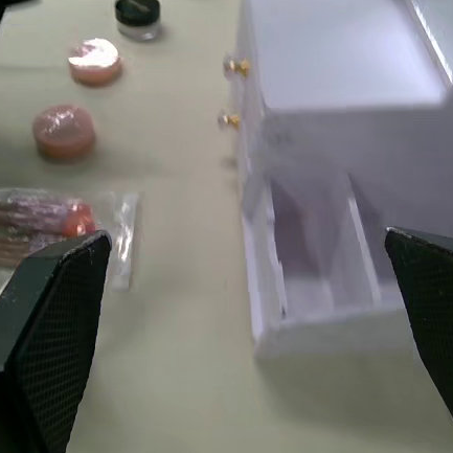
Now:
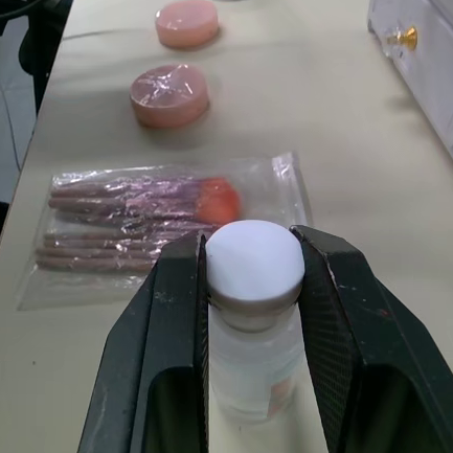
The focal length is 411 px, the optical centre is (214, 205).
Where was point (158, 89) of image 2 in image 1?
[54, 125]
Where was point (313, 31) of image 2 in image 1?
[191, 87]
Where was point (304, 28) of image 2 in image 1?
[186, 83]
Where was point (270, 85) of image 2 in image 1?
[144, 131]
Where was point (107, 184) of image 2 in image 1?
[1, 200]
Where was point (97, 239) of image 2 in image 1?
out of view
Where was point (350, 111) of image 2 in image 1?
[193, 164]
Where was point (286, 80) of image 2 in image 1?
[156, 129]
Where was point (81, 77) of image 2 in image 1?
[0, 97]
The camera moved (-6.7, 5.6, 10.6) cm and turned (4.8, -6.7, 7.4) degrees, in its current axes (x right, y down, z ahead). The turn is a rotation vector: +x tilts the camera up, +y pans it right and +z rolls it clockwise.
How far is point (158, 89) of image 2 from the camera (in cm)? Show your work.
In image 1: (54, 125)
Lens distortion: small
With the camera's turn undone = (54, 125) rotated by (-4.8, 6.7, -7.4) degrees = (102, 180)
Disparity in y = 180 - 89 = 91 px
Pixels from centre = 180 - 205 = -25 px
Depth = (focal length * move down - pixels from centre * move ahead) / disparity = (411 * 5.6 - (-25) * 10.6) / 91 = (2301.6 - (-265)) / 91 = 2566.6 / 91 = 28.2 cm
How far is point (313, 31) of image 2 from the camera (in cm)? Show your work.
In image 1: (191, 87)
Lens distortion: small
With the camera's turn undone = (191, 87) rotated by (-4.8, 6.7, -7.4) degrees = (226, 124)
Disparity in y = 124 - 31 = 93 px
Pixels from centre = 124 - 205 = -81 px
Depth = (focal length * move down - pixels from centre * move ahead) / disparity = (411 * 5.6 - (-81) * 10.6) / 93 = (2301.6 - (-858.6)) / 93 = 3160.2 / 93 = 34.0 cm
